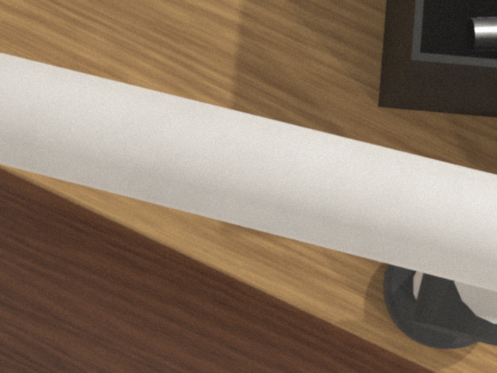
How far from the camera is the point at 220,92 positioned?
1313mm

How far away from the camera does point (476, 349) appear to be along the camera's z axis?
1.295 metres

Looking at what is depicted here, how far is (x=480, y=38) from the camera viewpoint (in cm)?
120.3

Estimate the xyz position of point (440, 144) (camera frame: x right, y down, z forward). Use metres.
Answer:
(0.169, -0.037, 1.313)

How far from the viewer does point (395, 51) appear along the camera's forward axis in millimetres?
1209

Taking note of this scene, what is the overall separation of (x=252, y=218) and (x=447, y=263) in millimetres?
109

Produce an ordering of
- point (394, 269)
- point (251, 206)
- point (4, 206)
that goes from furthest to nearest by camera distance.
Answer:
point (4, 206)
point (394, 269)
point (251, 206)

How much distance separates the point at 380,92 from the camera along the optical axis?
1308 mm

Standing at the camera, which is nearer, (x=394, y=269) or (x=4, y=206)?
(x=394, y=269)

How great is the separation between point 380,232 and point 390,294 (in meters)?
0.472

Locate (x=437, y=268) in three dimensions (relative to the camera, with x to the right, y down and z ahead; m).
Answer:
(0.102, 0.044, 0.805)

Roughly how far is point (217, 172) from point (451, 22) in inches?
22.32

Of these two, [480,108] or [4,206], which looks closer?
[480,108]

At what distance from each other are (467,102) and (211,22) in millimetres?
238

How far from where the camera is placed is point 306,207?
0.803m

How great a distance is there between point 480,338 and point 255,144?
1.204 feet

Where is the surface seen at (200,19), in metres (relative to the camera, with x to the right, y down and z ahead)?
(-0.042, -0.147, 1.319)

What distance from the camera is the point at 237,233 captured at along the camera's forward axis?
1.300 m

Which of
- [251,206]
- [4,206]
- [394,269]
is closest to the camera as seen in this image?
[251,206]

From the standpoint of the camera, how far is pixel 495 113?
1.293m

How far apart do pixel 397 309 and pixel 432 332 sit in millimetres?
36

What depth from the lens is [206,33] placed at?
1.318m
